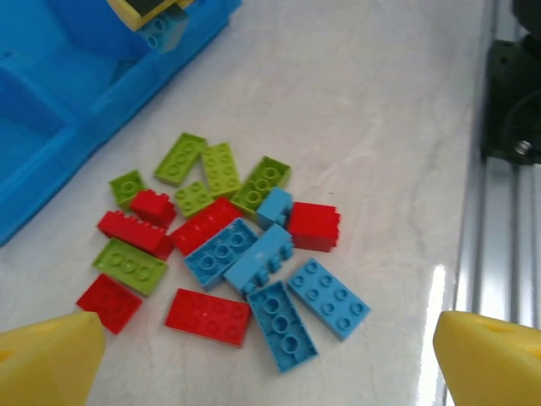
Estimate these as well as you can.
grip width for the red lego at (218, 319): 0.03 m
the red lego at (218, 319) span: 0.06 m
